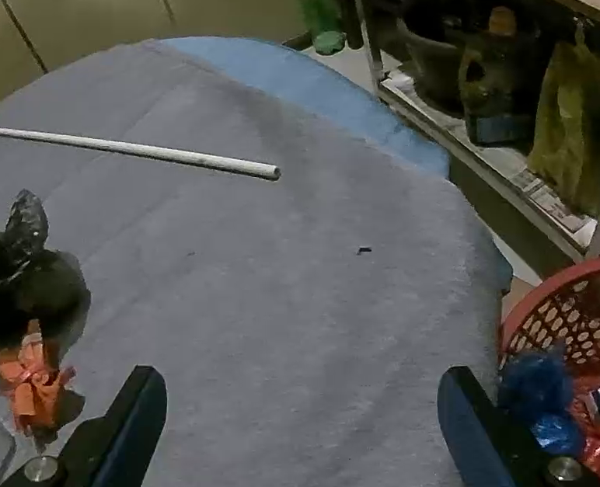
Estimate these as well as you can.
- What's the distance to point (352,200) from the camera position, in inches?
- 11.6 in from the camera.
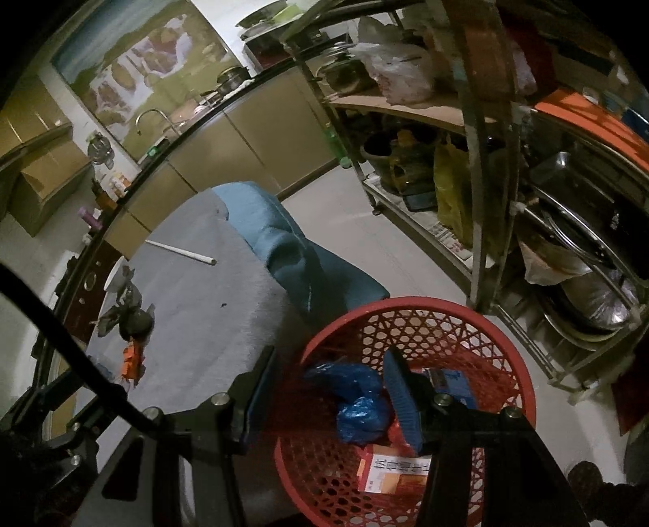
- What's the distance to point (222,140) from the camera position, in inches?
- 44.8 in from the camera.
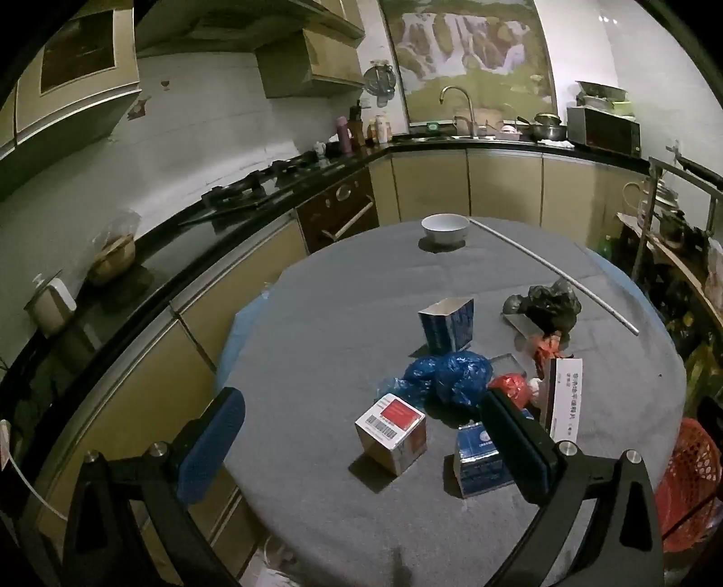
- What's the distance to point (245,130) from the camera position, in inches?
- 42.8 in from the camera.
